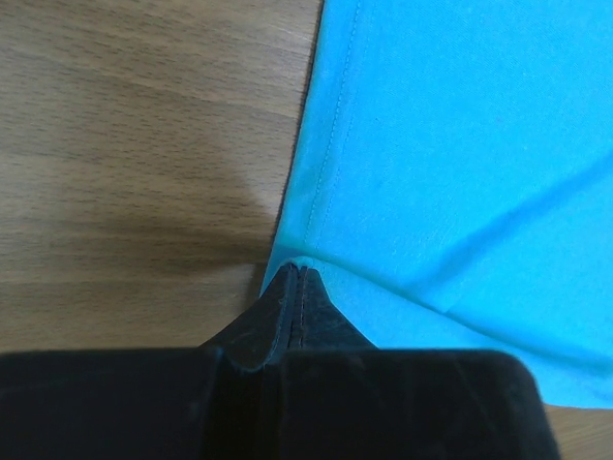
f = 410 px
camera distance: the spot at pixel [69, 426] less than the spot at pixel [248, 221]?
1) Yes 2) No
1) Yes

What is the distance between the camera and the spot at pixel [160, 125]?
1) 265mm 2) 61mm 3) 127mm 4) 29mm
3) 127mm

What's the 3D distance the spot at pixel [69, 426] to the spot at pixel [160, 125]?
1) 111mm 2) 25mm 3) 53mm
1) 111mm

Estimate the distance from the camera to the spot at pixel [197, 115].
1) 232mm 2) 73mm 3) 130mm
3) 130mm

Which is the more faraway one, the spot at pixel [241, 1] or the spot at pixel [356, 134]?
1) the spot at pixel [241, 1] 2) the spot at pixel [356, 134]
2) the spot at pixel [356, 134]

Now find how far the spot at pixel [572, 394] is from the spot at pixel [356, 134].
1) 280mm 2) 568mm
1) 280mm

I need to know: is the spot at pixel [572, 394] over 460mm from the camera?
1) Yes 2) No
2) No

